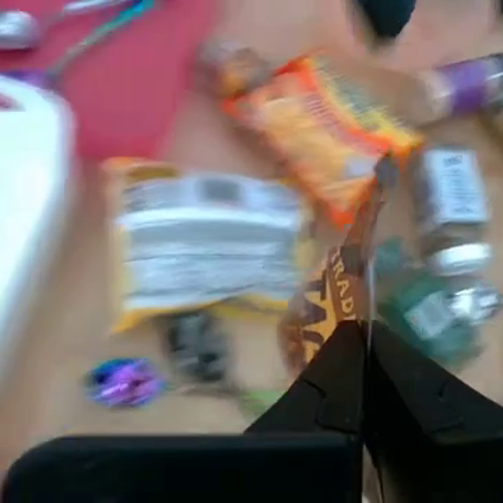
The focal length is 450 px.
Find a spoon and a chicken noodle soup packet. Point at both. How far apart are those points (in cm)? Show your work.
Spoon: at (4, 30), depth ≈ 32.7 cm
Chicken noodle soup packet: at (206, 225), depth ≈ 28.9 cm
Difference across the image ≈ 21.5 cm
Depth difference = 32.7 − 28.9 = 3.8 cm
Total distance = √(difference across the image² + depth difference²) = √(21.5² + 3.8²) = 21.8 cm
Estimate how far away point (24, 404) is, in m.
0.275
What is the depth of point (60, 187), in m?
0.278
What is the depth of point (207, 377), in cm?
30.4
